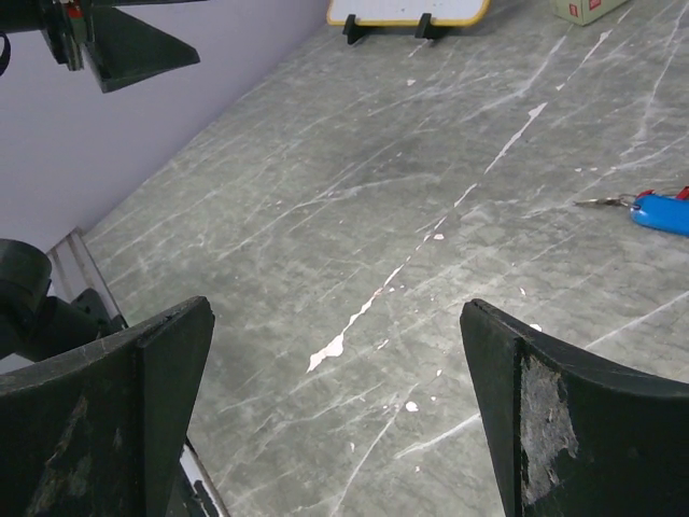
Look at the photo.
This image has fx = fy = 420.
(1) Is distance camera to the point at (x=200, y=123) smaller than 58 inches?
Solution: Yes
(2) Depth of the point at (x=283, y=464) from the viewer? Give it in inches. Roughly is fine.
Solution: 11 inches
(3) From this vantage point, how far off is the point at (x=647, y=36)? Give it in inches. Roughly is fine.
Solution: 16 inches
(4) Which lies at the greater depth: the point at (x=308, y=403) or the point at (x=356, y=199)?
Solution: The point at (x=356, y=199)
(5) how far away is the point at (x=641, y=245) from the camera in this shot
Give it in inches. Roughly is fine.
Solution: 11 inches
(6) how far away is the point at (x=641, y=245) from the point at (x=356, y=199)
Give it in inches. Roughly is fine.
Solution: 10 inches
